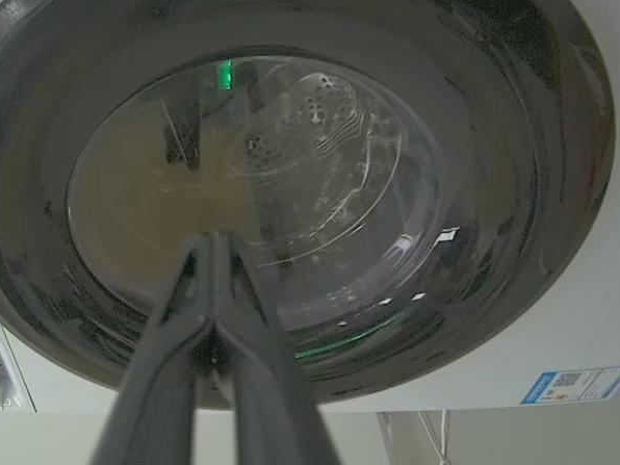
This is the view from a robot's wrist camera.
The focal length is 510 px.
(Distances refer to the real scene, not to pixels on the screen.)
How long would a straight line from pixel column 33, row 439 to pixel column 168, row 136 be?
Answer: Roughly 122.0 cm.
I need the actual distance from pixel column 501, row 438 to pixel column 124, row 328, not the on-screen one.
Answer: Roughly 77.3 cm.
I want to know how far pixel column 278, row 253 is from pixel column 385, row 107.
Answer: Roughly 18.8 cm.
Camera-to-pixel column 501, row 438 range?
Answer: Roughly 98.9 cm.
From this vantage point, how far off is pixel column 278, row 253?
Answer: Roughly 51.6 cm.
Could you check if pixel column 316, row 51 is closer to the camera than 10 cm?
Answer: No.
What's the range from the camera to pixel column 124, row 328?
Answer: Roughly 47.4 cm.
